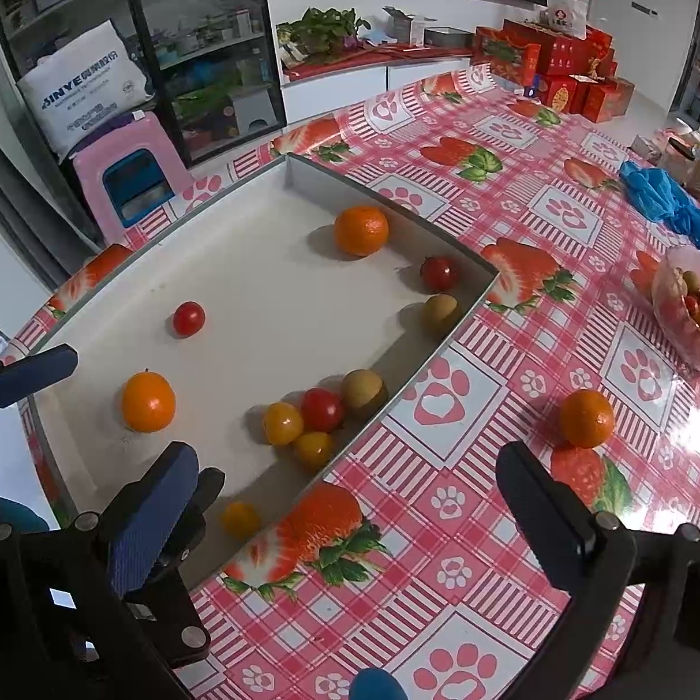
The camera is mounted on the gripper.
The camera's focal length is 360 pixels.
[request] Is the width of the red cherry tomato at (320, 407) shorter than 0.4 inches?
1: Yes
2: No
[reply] 2
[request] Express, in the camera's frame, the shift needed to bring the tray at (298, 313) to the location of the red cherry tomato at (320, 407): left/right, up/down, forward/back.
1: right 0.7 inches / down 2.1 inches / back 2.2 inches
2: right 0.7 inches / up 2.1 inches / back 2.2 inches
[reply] 1
